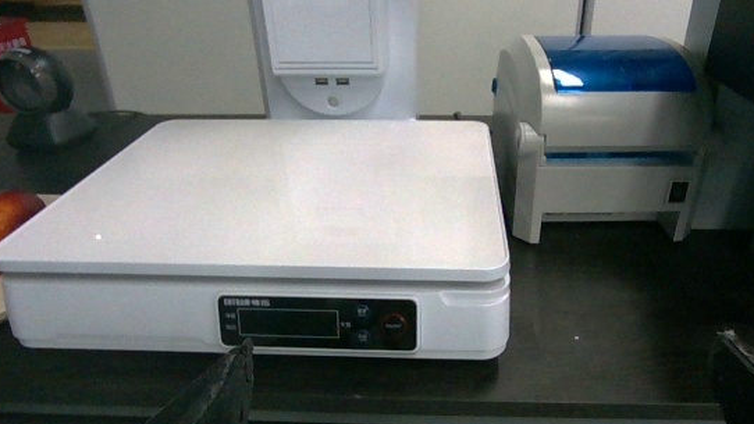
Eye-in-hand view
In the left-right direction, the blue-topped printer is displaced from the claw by 13.4 cm to the right.
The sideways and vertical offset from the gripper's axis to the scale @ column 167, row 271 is 18.1 cm to the left and 13.3 cm down.
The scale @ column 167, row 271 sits 31.8 cm from the gripper's fingertips.
